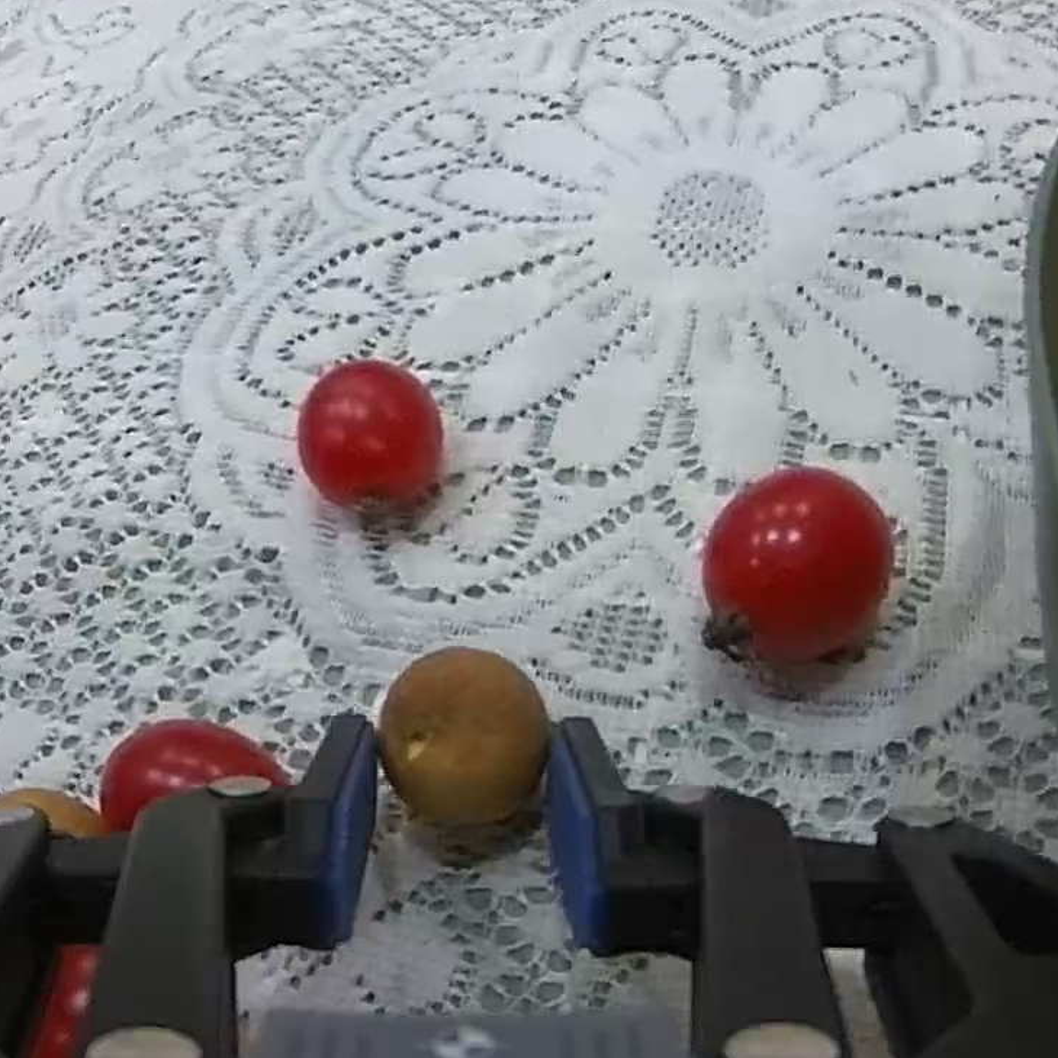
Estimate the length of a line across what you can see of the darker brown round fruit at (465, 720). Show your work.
Actual size ~ 2.7 cm
Edges: (444, 836), (479, 649)
Size in pixels = sqrt((479 - 444)**2 + (836 - 649)**2) = 190 px
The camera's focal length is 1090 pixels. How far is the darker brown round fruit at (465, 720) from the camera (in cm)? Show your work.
Depth = focal length * actual size / size in pixels = 1090 * 2.7 / 190 = 15.5 cm
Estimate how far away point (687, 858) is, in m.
0.098
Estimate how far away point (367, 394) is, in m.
0.205
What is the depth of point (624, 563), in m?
0.195
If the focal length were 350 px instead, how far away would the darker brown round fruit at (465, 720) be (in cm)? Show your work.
Depth = focal length * actual size / size in pixels = 350 * 2.7 / 190 = 5.0 cm
